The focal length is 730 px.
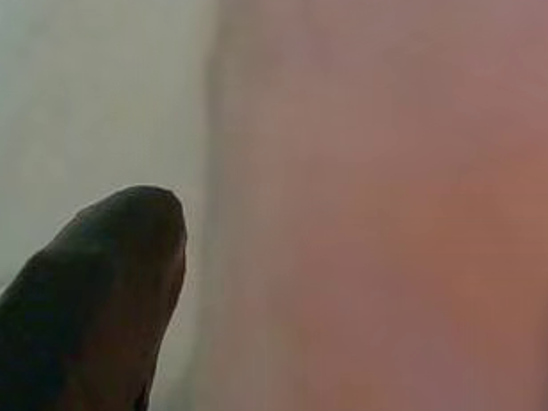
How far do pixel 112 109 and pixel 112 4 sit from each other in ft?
0.145

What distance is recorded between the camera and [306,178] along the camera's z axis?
0.139m

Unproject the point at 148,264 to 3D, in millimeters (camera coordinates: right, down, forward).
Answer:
(-15, 7, 90)

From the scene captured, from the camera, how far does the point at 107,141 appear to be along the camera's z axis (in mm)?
264

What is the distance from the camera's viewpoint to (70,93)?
0.873 ft

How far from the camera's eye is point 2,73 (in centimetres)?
26.3

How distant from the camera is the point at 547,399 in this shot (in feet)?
0.342

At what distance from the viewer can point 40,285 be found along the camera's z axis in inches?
2.98

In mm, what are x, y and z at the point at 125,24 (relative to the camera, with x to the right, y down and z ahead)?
(-56, -69, 279)

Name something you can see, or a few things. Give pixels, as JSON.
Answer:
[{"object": "pink fabric", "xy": [481, 84]}]

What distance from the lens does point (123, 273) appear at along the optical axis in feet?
0.265

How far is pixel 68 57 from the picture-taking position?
270 millimetres

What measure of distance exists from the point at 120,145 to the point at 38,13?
0.059 metres
